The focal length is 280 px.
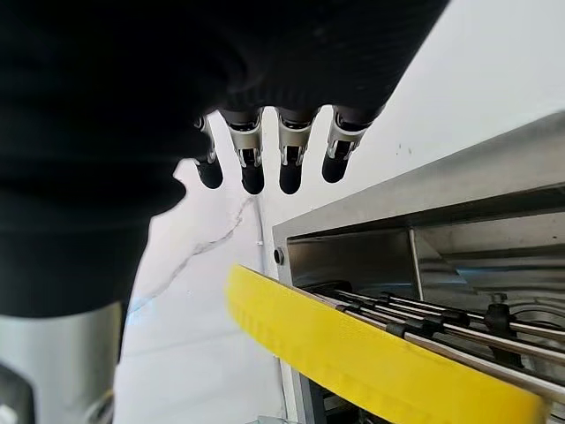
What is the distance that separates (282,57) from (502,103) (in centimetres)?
11.3

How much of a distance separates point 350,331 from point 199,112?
0.091 meters

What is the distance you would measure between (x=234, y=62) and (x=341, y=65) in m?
0.025

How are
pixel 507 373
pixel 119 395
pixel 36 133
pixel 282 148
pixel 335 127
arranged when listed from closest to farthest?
pixel 36 133 < pixel 507 373 < pixel 335 127 < pixel 282 148 < pixel 119 395

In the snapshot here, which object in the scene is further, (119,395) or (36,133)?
(119,395)

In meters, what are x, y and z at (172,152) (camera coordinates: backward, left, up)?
(-0.061, 0.021, 0.016)

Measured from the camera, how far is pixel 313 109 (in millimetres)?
109

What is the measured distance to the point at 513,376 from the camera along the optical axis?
8.6 centimetres

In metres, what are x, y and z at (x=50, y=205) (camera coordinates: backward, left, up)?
(-0.046, 0.036, 0.003)

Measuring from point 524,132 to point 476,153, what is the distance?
0.019 meters

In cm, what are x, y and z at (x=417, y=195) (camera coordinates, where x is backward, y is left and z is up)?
(-14.5, -7.8, 1.6)

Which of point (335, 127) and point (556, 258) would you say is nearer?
point (335, 127)

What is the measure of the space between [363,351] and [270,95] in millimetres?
94

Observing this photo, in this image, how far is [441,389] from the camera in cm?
8.8

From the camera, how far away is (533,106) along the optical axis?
0.108 meters

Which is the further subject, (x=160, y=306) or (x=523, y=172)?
(x=160, y=306)

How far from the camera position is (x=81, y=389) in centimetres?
6.6

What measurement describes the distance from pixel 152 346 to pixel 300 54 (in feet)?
1.700

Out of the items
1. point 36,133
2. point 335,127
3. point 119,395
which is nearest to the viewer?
point 36,133

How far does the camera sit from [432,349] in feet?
0.322

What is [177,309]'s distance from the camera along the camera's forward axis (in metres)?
0.482

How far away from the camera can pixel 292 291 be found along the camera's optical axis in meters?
0.121

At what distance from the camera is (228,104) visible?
8.5 centimetres
